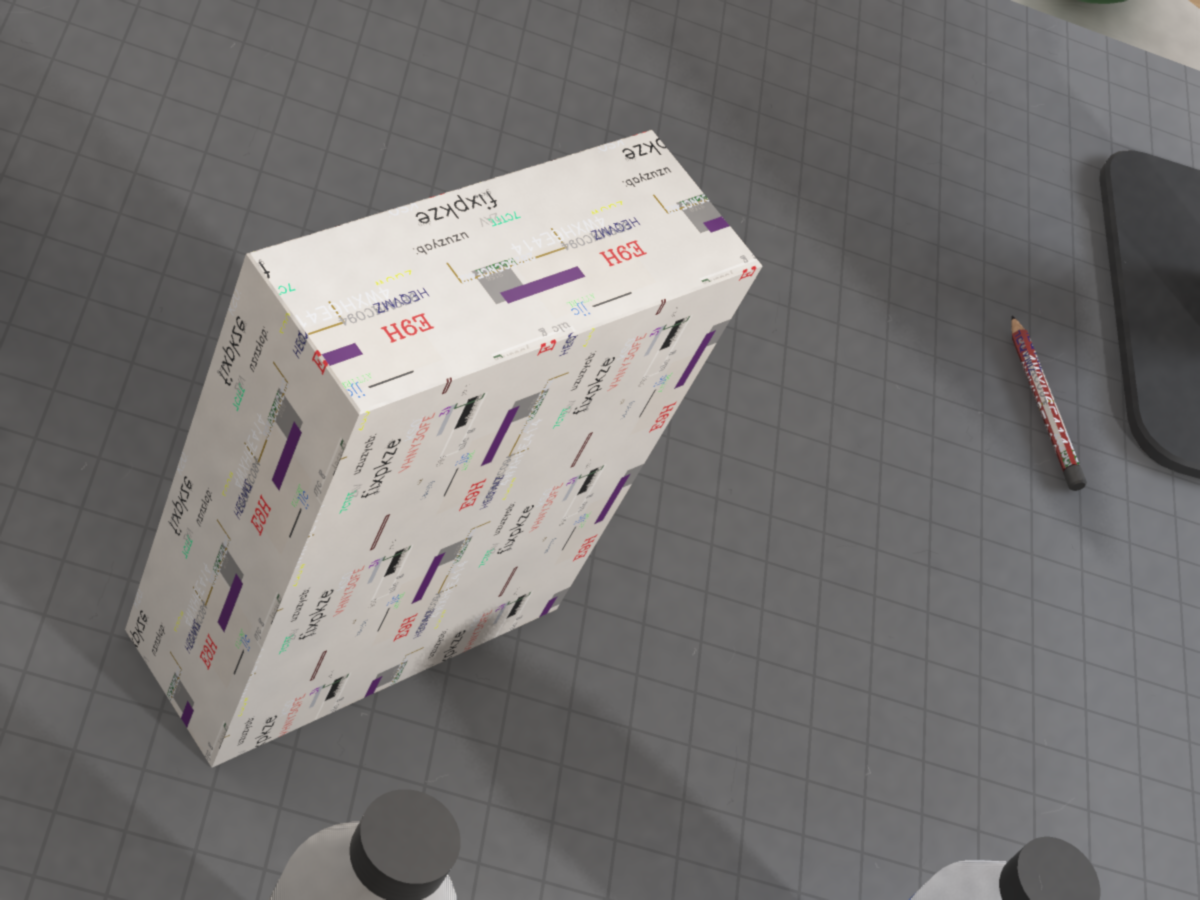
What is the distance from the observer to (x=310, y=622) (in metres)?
0.743

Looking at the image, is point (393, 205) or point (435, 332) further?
point (393, 205)

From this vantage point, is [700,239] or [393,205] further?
[393,205]

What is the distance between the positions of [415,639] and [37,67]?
0.339 metres

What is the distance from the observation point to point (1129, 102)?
4.056ft

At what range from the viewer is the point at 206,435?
0.717m

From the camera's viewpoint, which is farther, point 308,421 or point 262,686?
point 262,686

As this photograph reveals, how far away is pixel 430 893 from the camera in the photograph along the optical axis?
63.6 centimetres

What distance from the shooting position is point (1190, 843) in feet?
3.063

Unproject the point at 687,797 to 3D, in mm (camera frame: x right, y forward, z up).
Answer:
(34, 862, -137)

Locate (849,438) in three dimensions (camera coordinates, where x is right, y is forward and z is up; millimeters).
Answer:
(115, 1007, 5)

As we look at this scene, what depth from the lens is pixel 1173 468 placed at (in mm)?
1064

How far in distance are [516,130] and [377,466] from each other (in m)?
0.414

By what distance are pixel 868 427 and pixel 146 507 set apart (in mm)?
343

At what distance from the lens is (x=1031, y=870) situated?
70.9 centimetres

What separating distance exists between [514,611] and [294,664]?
123 mm

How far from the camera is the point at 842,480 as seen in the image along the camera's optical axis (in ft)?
3.249

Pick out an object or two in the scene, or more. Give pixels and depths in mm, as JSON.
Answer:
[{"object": "pencil", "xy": [1047, 407], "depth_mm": 1053}]
